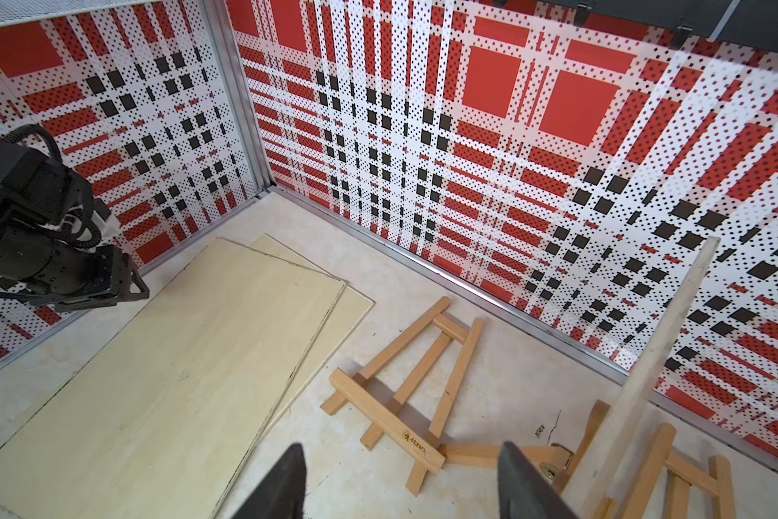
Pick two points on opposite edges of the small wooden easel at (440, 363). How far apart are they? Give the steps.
True size ~ 26.9 cm
Edges: (364, 445), (482, 320)
Size in the image = sqrt((482 - 364)**2 + (445 - 320)**2) = 172 px
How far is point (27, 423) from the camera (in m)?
0.445
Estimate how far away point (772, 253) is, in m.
0.377
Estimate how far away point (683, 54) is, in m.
0.319
